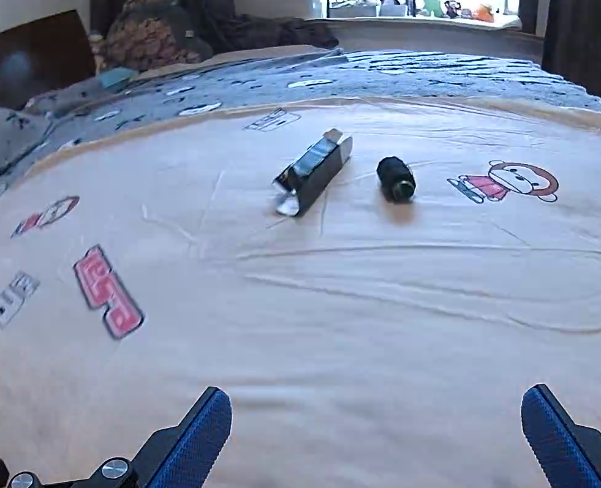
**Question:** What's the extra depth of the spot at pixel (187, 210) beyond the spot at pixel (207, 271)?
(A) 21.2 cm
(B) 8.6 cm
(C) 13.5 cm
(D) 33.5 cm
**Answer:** B

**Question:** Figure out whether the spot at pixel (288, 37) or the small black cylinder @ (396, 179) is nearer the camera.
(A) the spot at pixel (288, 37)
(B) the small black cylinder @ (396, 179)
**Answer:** B

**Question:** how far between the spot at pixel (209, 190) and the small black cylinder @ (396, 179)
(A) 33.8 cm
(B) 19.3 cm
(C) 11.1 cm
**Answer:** B

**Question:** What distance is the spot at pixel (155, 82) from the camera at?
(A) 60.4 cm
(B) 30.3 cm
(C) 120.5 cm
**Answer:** C

